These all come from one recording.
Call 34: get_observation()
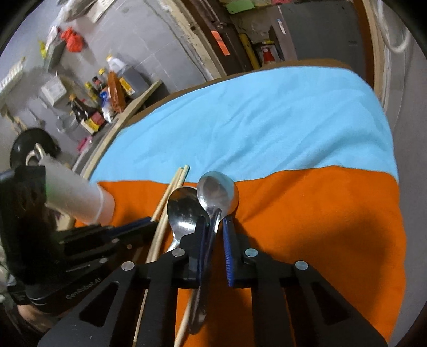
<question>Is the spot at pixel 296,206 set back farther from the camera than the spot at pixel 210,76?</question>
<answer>no</answer>
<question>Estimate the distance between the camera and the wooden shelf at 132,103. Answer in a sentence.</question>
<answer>The camera is separated from the wooden shelf at 132,103 by 557 millimeters.</answer>
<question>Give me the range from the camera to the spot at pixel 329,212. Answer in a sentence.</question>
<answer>The spot at pixel 329,212 appears at a camera distance of 88 millimeters.</answer>
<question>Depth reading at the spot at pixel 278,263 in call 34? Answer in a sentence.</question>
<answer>The distance from the camera to the spot at pixel 278,263 in call 34 is 69 millimeters.</answer>
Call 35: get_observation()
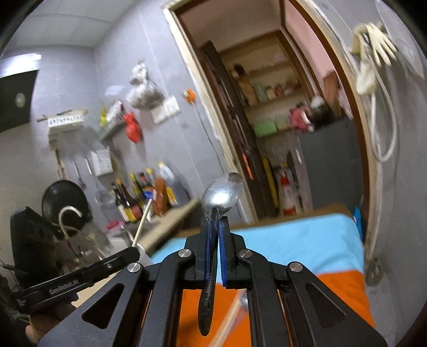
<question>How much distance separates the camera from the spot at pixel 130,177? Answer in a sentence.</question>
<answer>In this image, the depth of the spot at pixel 130,177 is roughly 963 millimeters.</answer>
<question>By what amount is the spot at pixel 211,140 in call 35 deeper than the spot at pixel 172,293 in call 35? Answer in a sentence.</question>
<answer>From the viewpoint, the spot at pixel 211,140 in call 35 is farther than the spot at pixel 172,293 in call 35 by approximately 701 millimeters.</answer>
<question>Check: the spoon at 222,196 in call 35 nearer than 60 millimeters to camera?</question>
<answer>no</answer>
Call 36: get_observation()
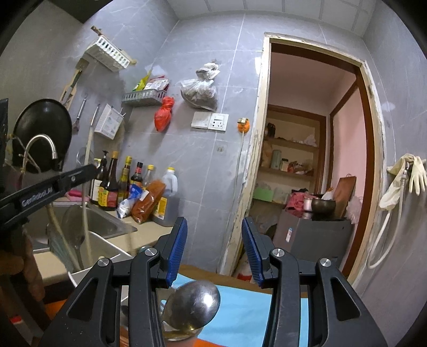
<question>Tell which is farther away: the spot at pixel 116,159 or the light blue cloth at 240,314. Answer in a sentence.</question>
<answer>Comparing the spot at pixel 116,159 with the light blue cloth at 240,314, the object at greater depth is the spot at pixel 116,159.</answer>
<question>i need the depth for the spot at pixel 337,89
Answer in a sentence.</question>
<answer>The spot at pixel 337,89 has a depth from the camera of 1245 millimeters.</answer>
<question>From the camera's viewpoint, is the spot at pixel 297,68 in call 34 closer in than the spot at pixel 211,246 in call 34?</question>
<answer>no</answer>
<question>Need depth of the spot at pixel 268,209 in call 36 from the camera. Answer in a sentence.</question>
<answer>From the look of it, the spot at pixel 268,209 in call 36 is 1776 millimeters from the camera.</answer>
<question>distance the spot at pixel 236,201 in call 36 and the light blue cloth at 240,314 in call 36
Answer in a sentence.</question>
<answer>Between the spot at pixel 236,201 in call 36 and the light blue cloth at 240,314 in call 36, the distance is 501 millimeters.</answer>
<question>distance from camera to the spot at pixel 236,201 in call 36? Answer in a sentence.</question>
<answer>From the look of it, the spot at pixel 236,201 in call 36 is 683 millimeters from the camera.</answer>
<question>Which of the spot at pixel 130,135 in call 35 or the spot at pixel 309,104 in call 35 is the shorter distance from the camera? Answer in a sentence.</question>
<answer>Weighing the spot at pixel 130,135 in call 35 against the spot at pixel 309,104 in call 35 for camera distance, the nearer is the spot at pixel 130,135 in call 35.</answer>
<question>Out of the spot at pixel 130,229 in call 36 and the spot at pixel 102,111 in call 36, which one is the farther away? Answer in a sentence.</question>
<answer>Out of the spot at pixel 130,229 in call 36 and the spot at pixel 102,111 in call 36, the one further from the camera is the spot at pixel 102,111 in call 36.</answer>
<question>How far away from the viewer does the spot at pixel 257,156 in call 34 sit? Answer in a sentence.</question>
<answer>The distance from the camera to the spot at pixel 257,156 in call 34 is 135 millimeters.</answer>
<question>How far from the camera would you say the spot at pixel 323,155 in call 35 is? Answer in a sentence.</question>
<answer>The spot at pixel 323,155 in call 35 lies at roughly 858 millimeters from the camera.</answer>
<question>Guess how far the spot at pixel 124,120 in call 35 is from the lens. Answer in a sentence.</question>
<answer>From the lens, the spot at pixel 124,120 in call 35 is about 856 millimeters away.</answer>
